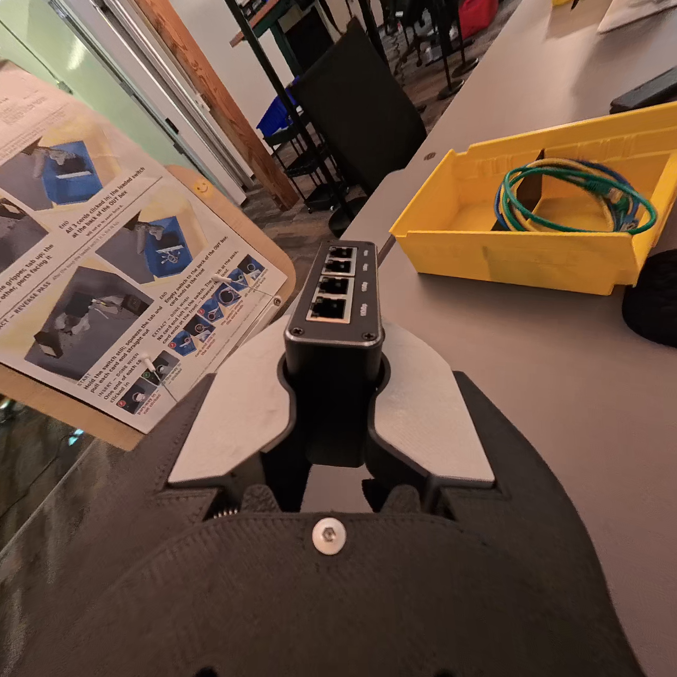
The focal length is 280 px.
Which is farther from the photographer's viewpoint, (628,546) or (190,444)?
(628,546)

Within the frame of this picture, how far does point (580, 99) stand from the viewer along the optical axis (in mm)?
622

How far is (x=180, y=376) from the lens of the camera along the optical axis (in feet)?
1.224

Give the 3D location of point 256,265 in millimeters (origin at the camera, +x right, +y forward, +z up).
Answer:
(-123, 426, 109)

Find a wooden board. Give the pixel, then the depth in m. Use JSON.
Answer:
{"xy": [271, 267], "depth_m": 0.434}

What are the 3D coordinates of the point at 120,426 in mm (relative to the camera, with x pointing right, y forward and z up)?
(-267, 347, -108)

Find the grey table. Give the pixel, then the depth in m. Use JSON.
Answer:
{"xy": [513, 384], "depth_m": 0.334}

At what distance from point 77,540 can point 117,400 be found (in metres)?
0.366

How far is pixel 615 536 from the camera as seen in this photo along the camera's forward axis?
23.1 centimetres

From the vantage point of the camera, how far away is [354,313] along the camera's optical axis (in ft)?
0.289

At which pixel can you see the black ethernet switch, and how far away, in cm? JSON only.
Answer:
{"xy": [335, 293], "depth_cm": 9.8}

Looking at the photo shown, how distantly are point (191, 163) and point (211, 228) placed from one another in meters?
4.167

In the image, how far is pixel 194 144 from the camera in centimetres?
344.1

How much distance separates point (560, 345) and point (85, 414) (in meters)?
0.563

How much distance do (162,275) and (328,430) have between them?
0.366m

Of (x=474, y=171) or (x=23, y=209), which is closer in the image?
(x=23, y=209)

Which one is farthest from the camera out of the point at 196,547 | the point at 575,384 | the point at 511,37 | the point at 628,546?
the point at 511,37

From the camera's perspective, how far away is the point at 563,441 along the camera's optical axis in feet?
0.924

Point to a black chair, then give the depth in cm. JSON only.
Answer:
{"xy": [359, 106], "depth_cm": 91.1}

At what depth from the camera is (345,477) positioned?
368 mm

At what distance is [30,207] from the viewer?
0.311 metres

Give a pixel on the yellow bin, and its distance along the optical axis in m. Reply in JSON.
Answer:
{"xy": [513, 252], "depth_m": 0.354}
